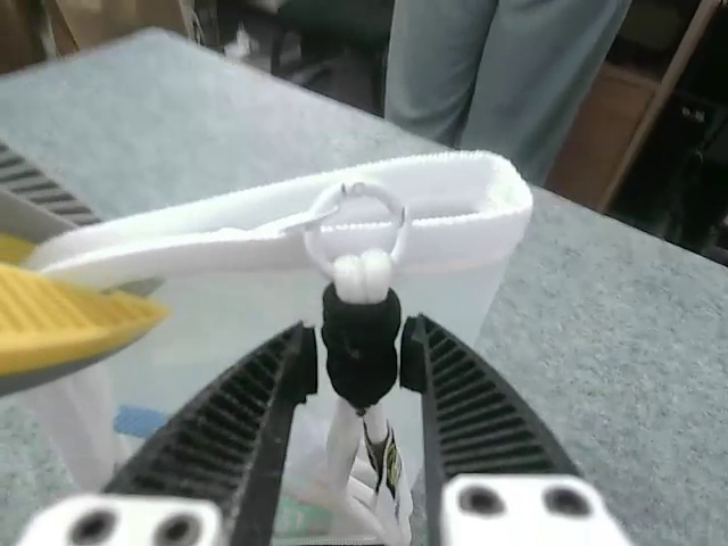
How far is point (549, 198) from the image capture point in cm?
48.7

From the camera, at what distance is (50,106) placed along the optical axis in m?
0.53

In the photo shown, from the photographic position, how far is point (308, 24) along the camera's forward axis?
56.37 inches

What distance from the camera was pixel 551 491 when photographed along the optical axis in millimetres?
79

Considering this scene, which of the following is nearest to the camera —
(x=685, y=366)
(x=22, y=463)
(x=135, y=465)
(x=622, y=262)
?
(x=135, y=465)

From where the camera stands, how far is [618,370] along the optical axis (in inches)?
13.85

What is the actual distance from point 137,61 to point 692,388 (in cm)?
64.2

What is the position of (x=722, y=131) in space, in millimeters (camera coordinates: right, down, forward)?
(830, -308, 1174)

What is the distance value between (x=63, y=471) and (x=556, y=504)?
27.5 cm

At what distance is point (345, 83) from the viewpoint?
173.7 centimetres

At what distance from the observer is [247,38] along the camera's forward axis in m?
1.88

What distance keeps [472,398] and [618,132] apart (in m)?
1.20

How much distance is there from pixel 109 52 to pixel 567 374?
617 millimetres

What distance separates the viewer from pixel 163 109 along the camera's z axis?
54.1cm

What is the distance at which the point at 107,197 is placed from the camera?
0.43 metres

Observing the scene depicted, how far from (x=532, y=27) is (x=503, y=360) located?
1.790 ft

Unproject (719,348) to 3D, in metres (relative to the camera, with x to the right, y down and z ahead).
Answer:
(0.262, 0.059, 0.374)

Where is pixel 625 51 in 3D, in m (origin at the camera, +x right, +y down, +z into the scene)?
(0.553, -0.446, 1.075)

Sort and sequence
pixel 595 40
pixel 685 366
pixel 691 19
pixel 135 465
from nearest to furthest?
pixel 135 465
pixel 685 366
pixel 595 40
pixel 691 19

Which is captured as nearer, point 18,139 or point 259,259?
point 259,259

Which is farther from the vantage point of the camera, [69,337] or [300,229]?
[300,229]

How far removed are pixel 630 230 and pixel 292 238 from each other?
43.0cm

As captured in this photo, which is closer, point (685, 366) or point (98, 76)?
point (685, 366)
